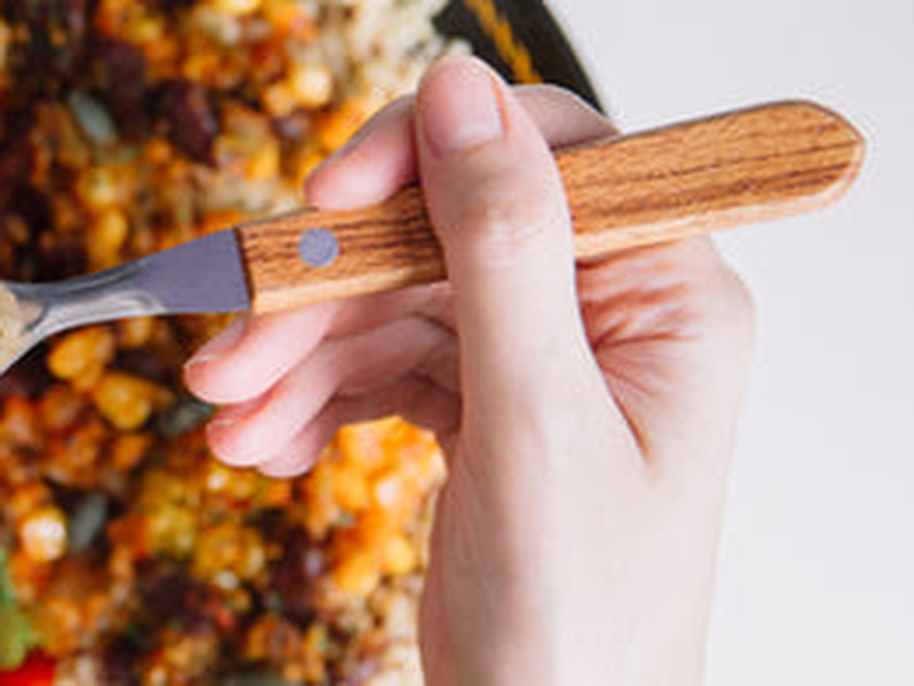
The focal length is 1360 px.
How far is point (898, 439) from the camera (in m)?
0.327
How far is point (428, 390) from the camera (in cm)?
30.2
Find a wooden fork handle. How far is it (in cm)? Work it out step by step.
Position in the image: (600, 201)
Edges: (250, 271), (859, 145)
Span in pixels = sqrt((859 - 250)^2 + (271 - 145)^2) = 622 px
Physical span ≈ 9.8 cm
Distance from the camera = focal length * physical span / span in pixels = 1360 * 9.8 / 622 = 21.4 cm
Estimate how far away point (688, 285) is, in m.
0.245
